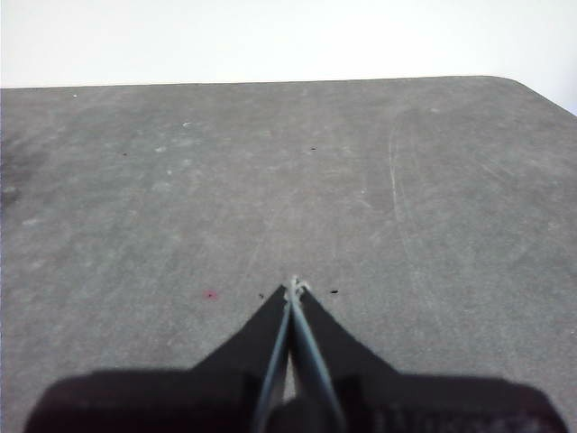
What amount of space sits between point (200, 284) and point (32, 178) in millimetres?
269

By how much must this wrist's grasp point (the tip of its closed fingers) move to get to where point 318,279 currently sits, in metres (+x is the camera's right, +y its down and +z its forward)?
(0.018, 0.023, 0.174)

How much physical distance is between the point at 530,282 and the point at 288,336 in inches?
10.12

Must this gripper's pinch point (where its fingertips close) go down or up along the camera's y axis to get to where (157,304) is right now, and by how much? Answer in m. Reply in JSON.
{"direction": "down", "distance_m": 0.037}

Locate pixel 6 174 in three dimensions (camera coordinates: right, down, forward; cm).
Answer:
(-31.6, -4.5, 44.7)

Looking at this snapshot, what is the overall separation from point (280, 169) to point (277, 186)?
0.039m

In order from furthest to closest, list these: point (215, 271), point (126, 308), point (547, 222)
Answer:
point (547, 222) → point (215, 271) → point (126, 308)

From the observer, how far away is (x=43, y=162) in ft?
1.540

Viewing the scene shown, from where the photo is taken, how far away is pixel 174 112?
0.606 meters

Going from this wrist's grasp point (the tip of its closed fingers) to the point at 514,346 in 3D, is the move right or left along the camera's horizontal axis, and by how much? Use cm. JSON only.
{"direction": "right", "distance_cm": 13.6}

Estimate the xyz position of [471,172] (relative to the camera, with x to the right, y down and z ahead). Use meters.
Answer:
(0.189, -0.046, 0.440)

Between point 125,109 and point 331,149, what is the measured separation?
1.101 feet

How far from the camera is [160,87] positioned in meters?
0.713

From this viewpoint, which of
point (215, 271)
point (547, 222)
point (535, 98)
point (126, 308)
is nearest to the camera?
point (126, 308)

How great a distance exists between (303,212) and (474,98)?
0.418 m

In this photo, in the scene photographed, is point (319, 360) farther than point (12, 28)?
No

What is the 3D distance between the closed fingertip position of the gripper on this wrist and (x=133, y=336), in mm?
176

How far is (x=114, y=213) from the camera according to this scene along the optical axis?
38.2 centimetres

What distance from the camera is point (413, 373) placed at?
24.1 centimetres

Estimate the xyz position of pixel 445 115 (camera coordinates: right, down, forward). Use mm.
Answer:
(215, -144, 584)

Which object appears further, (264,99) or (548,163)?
(264,99)

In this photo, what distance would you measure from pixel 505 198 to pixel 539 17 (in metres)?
0.449

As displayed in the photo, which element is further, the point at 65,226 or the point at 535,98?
the point at 535,98

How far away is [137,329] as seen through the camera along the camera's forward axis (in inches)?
10.61

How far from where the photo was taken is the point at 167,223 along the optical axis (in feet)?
1.211

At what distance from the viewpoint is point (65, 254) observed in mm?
333

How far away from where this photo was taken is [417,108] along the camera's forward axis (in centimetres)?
60.8
